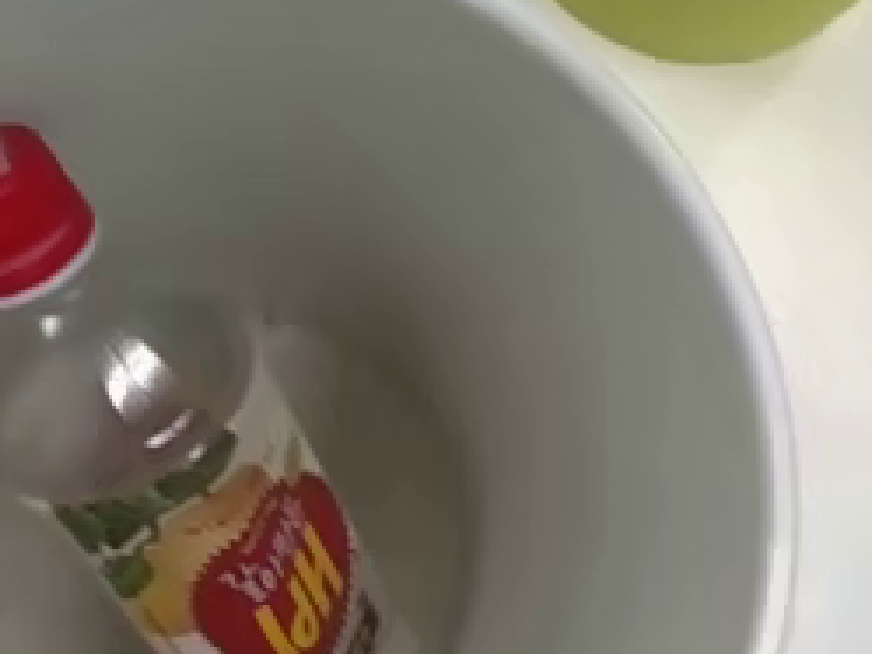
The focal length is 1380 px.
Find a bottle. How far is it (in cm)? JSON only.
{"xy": [180, 470], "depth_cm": 29.3}
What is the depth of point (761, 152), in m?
0.512
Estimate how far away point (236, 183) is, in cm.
35.4
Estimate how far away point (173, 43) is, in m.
0.284
